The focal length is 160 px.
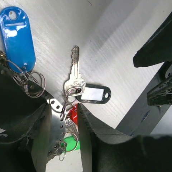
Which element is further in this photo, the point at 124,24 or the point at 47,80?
the point at 124,24

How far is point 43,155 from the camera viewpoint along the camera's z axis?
9.4 centimetres

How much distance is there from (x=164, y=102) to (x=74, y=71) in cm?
8.4

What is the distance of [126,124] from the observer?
0.889 ft

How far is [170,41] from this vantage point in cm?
13.0

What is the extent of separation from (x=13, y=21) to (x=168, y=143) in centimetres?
11.5

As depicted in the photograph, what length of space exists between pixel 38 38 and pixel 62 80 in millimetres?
48

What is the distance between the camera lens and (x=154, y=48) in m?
0.135

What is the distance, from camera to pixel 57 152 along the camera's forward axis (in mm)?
183

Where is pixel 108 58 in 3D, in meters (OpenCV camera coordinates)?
(0.026, -0.032, 0.185)

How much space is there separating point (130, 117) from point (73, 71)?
0.507 feet

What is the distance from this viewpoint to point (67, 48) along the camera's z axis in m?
0.146

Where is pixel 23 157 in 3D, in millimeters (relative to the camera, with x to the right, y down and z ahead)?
(-21, 24, 50)

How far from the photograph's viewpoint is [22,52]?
0.375ft

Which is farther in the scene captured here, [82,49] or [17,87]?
[82,49]

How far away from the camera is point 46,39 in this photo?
0.424 feet

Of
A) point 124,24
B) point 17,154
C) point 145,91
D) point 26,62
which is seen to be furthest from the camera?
point 145,91
